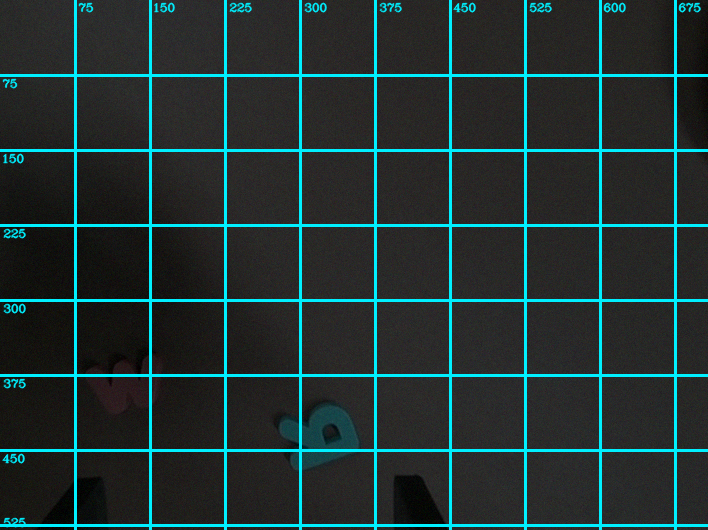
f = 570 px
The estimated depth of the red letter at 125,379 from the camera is 271 millimetres.
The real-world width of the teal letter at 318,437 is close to 30 millimetres.
